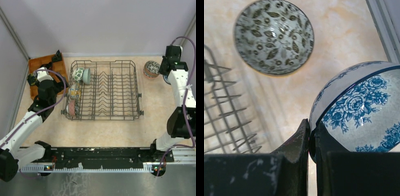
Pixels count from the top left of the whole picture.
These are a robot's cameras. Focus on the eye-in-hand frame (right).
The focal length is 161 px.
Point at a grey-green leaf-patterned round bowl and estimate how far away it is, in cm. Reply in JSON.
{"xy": [273, 37], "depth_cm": 28.0}
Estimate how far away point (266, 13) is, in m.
0.254
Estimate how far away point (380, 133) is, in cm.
17.8
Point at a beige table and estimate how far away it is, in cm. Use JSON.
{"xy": [342, 49], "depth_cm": 33.9}
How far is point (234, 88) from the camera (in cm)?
34.0
